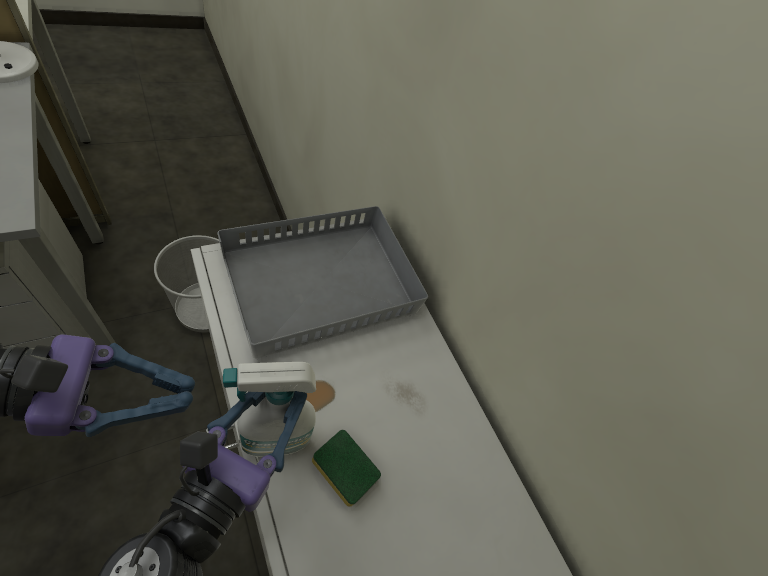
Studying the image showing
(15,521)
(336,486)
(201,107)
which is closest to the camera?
(336,486)

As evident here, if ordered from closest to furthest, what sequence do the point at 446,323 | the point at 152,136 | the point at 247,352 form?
1. the point at 247,352
2. the point at 446,323
3. the point at 152,136

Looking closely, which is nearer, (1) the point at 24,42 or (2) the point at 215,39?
(1) the point at 24,42

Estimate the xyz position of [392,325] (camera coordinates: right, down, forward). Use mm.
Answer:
(17, 76, 829)

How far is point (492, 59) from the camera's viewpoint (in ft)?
1.902

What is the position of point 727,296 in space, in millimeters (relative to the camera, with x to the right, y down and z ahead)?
(323, 8, 386)

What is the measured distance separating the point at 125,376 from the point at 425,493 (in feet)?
3.981

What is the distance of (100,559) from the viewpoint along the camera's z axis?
1.133 m

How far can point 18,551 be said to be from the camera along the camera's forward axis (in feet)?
3.621

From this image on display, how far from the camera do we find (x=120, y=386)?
139.1 centimetres

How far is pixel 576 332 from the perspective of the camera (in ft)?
1.816

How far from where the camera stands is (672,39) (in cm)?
38.0

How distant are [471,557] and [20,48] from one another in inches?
62.01

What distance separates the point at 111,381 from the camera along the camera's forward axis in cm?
139.3

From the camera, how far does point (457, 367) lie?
31.86 inches

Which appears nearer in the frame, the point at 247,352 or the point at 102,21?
the point at 247,352

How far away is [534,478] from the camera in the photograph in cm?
70.1

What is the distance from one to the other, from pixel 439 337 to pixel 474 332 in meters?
0.095

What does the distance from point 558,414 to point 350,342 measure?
0.377 m

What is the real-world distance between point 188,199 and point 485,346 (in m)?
1.675

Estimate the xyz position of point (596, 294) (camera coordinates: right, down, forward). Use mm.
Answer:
(265, 8, 513)

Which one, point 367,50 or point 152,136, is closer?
point 367,50

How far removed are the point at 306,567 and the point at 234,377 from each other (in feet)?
1.110
